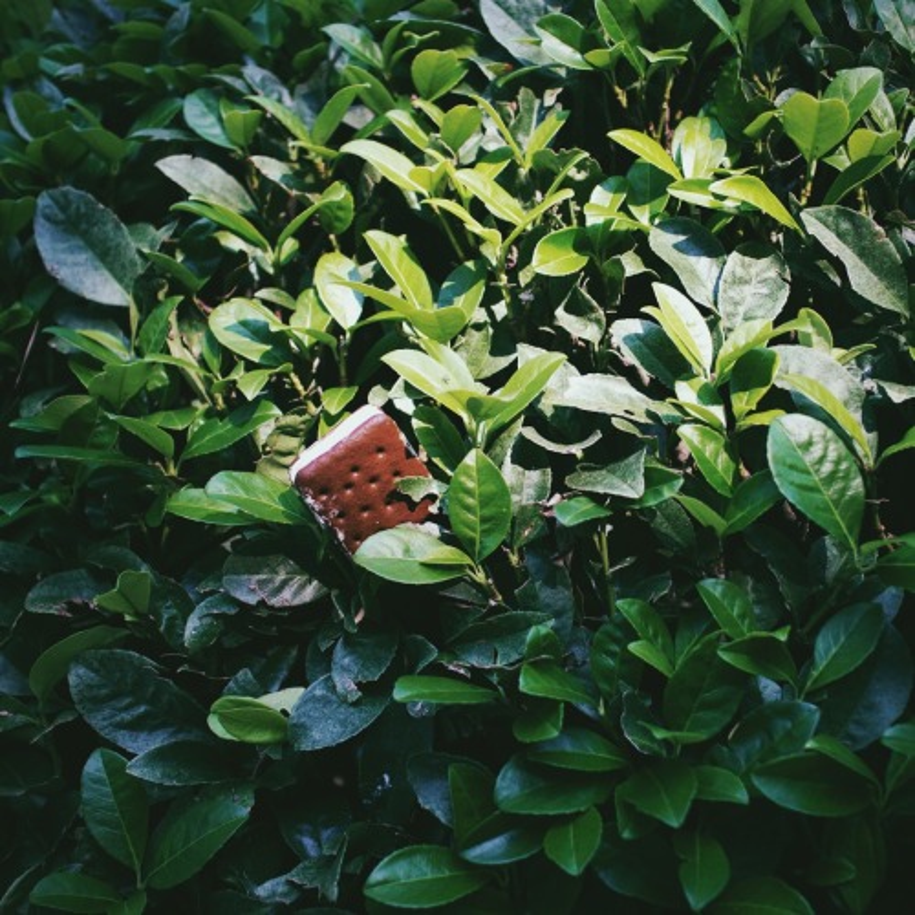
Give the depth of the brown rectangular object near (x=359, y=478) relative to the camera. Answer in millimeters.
About 627 millimeters.
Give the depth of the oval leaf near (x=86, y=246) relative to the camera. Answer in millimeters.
About 799 millimeters.
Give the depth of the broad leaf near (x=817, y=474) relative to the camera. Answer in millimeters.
About 583 millimeters.
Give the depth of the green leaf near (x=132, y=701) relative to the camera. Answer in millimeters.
About 660 millimeters.
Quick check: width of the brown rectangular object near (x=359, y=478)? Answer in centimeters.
My estimate is 5.8 centimeters.
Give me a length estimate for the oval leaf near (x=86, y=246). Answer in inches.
Probably 3.0 inches.
